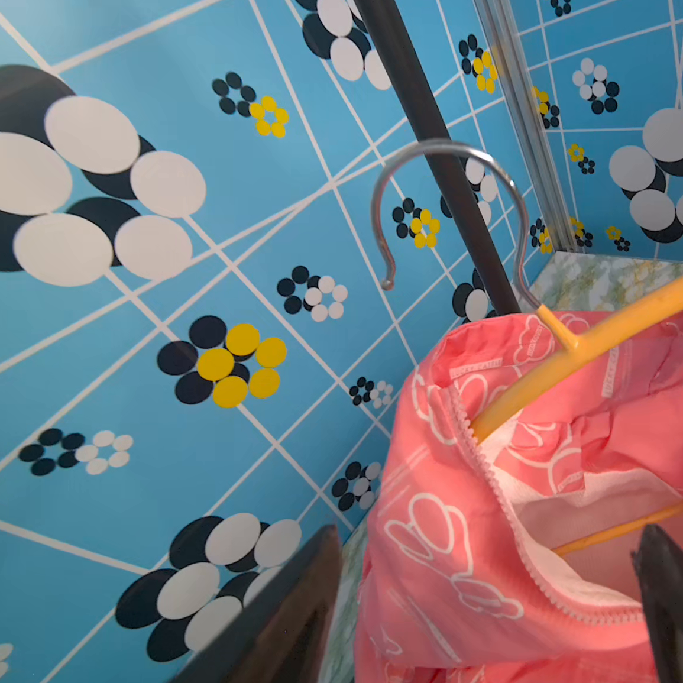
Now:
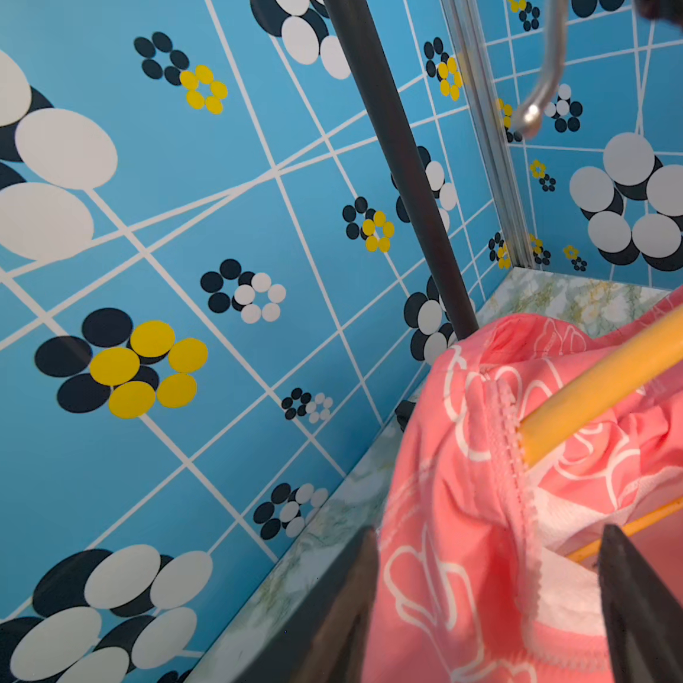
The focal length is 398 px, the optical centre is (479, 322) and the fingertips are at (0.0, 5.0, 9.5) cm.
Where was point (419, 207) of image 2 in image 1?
[459, 204]
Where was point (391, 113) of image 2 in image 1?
[428, 118]
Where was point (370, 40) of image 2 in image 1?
[405, 50]
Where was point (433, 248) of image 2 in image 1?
[473, 241]
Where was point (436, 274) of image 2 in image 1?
[479, 266]
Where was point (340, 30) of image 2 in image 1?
[379, 45]
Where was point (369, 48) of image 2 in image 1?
[405, 58]
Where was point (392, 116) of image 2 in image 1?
[429, 120]
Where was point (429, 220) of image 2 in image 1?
[468, 216]
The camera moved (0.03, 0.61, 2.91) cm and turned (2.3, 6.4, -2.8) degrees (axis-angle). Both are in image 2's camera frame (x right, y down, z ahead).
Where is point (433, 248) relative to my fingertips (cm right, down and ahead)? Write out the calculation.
Match in image 1: (473, 241)
Lens distortion: small
Corrected for the turn = (473, 241) rotated by (-2.3, -6.4, 2.8) degrees = (432, 256)
Shift in y = 256 - 248 = 8 px, too small to triangulate
Estimated depth: about 30.8 cm
Right of the camera: about -3.6 cm
Down from the camera: about -5.4 cm
From the fingertips = (right, down, depth) - fingertips = (-3.6, -5.4, 30.8) - (0.0, 5.0, 9.5) = (-3.6, -10.4, 21.3) cm
Is that point where the fingertips would close? no
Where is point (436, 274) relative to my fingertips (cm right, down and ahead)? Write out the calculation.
Match in image 1: (479, 266)
Lens distortion: small, but non-square pixels can throw off triangulation
Estimated depth: about 32.3 cm
Right of the camera: about -3.5 cm
Down from the camera: about -3.6 cm
From the fingertips = (right, down, depth) - fingertips = (-3.5, -3.6, 32.3) - (0.0, 5.0, 9.5) = (-3.5, -8.6, 22.8) cm
Is that point where the fingertips would close? no
